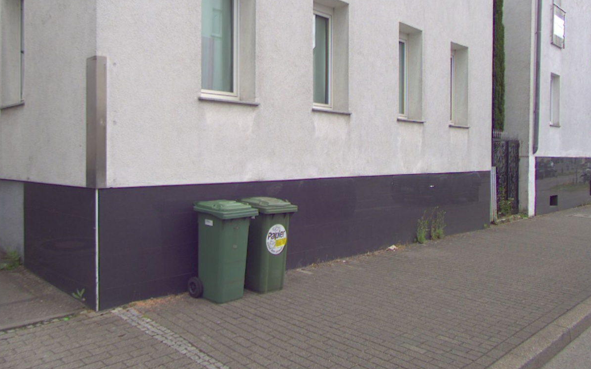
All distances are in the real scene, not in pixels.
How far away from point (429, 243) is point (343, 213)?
215cm

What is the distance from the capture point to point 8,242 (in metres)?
5.73

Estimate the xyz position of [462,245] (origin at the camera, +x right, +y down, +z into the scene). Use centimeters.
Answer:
(261, 92, 824)

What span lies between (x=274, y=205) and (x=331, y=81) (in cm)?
275

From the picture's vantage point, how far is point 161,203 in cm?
460

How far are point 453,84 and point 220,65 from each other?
5.93 m

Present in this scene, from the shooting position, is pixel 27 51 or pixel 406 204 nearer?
pixel 27 51

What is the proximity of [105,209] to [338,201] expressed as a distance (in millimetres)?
3419

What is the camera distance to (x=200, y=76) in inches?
199

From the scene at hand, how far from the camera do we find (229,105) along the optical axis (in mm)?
5244

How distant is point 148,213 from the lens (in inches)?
177

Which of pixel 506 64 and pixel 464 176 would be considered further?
pixel 506 64

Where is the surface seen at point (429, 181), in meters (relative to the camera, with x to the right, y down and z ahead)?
(2.22, -0.07, 8.66)

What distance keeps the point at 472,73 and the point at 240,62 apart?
20.1 feet

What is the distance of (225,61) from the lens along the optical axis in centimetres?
554

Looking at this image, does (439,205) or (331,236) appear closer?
(331,236)

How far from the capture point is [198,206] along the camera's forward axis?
4.69 metres

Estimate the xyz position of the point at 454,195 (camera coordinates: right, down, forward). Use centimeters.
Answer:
(286, 19, 939)

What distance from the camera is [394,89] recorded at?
7.72 meters

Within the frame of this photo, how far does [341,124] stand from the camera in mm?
6800

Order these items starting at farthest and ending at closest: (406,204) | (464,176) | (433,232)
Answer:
(464,176), (433,232), (406,204)

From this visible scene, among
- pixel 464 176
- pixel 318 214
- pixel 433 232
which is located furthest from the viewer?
pixel 464 176

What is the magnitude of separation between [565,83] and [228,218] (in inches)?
532
